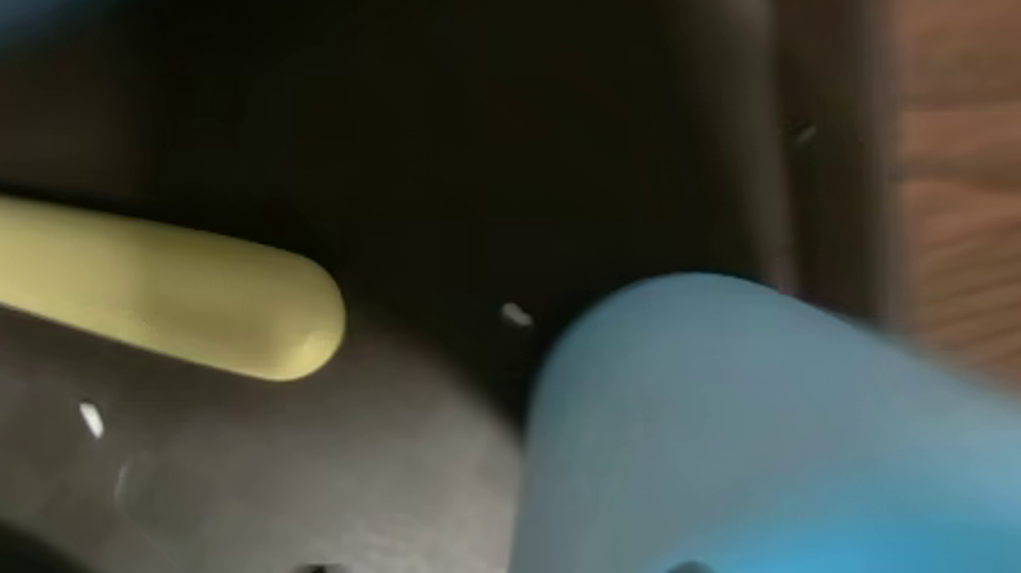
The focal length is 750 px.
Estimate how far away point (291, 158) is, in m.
0.129
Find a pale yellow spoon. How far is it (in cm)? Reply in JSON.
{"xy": [220, 302], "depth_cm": 12.5}
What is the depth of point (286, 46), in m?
0.126
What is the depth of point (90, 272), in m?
0.123
